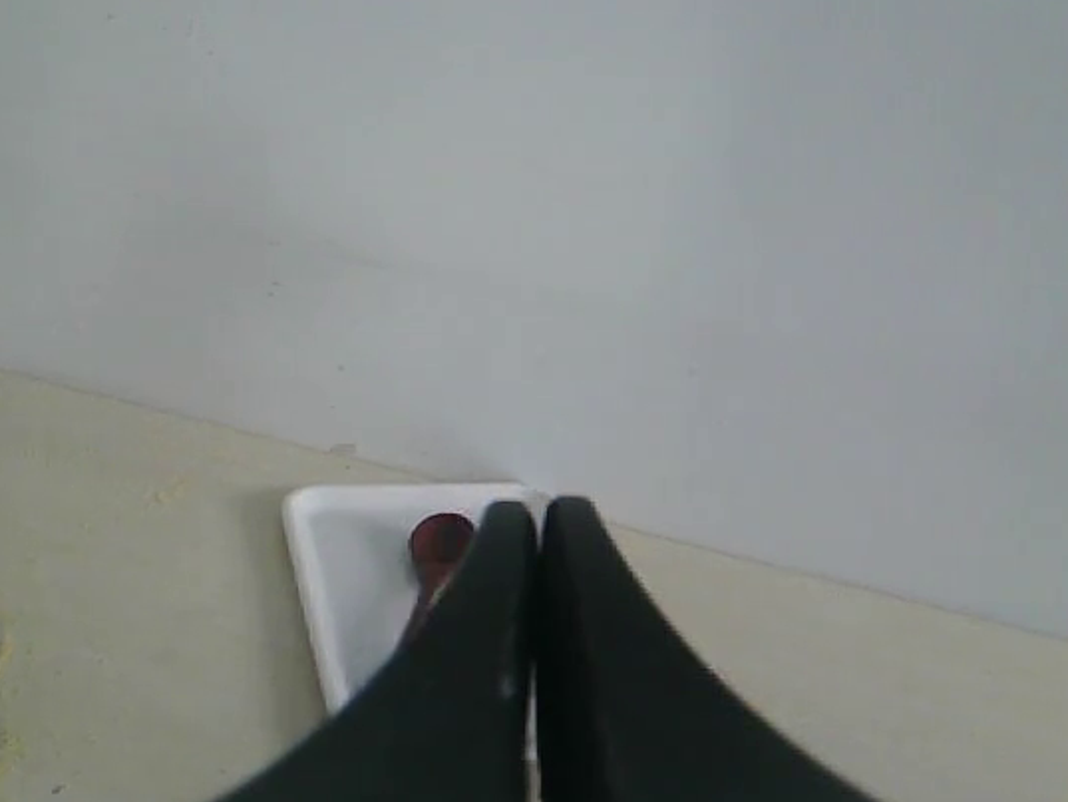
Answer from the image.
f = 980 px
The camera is 12.5 inches above the table.
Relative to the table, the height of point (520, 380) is 3.6 inches.
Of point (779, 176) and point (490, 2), point (779, 176) is lower.
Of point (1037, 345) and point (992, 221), point (992, 221) is higher.
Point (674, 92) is 12.1 inches above the table.
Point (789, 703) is 0.0 inches above the table.
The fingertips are 10.1 inches off the table.
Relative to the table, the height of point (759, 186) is 10.2 inches.
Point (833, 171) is 11.0 inches above the table.
